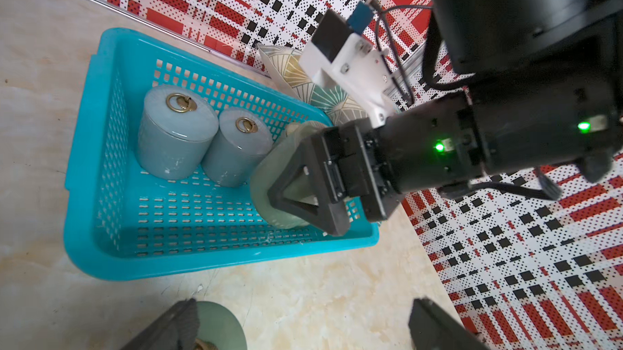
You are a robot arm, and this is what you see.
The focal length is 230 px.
What's the sideways correction so the jaws line up with the turquoise basket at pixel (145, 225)? Reply in plain English.
About 0.180 m left, I think.
Approach-axis distance from fingertips to the turquoise basket, please. Reply in plain English.
Approximately 0.153 m.
